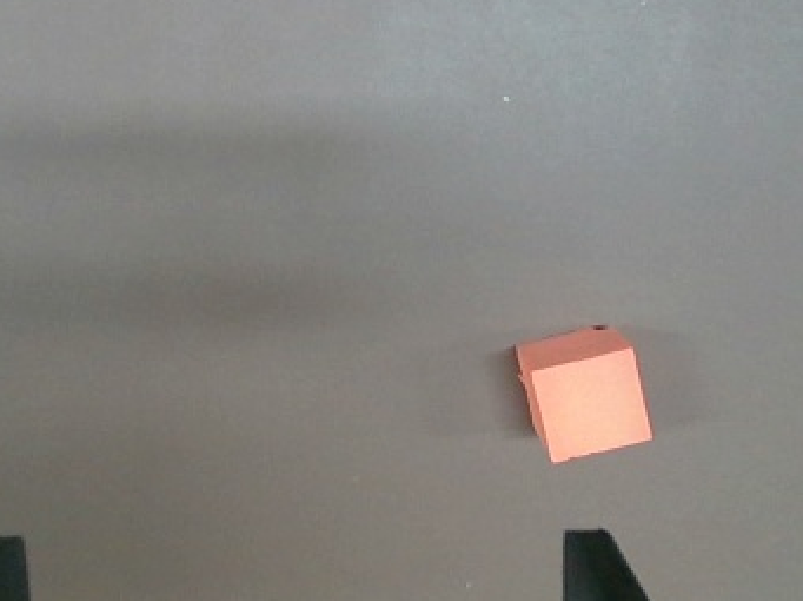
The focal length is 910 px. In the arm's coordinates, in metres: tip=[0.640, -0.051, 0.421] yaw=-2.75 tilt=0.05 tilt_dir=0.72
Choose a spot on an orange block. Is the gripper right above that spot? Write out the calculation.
Orange block: at (580, 375)
Going straight down, the gripper lands at: (369, 218)
Gap right in the image ≈ 0.126 m
Gap up in the image ≈ -0.086 m
Image right, in the arm's axes = (cos(yaw), sin(yaw)) = (cos(-2.75), sin(-2.75)) = (-0.924, -0.382)
Image up, in the arm's axes = (-sin(yaw), cos(yaw)) = (0.382, -0.924)
Move = gap right × image right + gap up × image up = 0.126 × (-0.924, -0.382) + (-0.086) × (0.382, -0.924) = (-0.149, 0.031) m
Goal = tip + move = (0.640, -0.051) + (-0.149, 0.031) = (0.491, -0.020) m
Distance to move = √((-0.149)² + 0.031²) = 0.152 m
Lined up (within 0.02 m)? 0.152 ≥ 0.02, so no
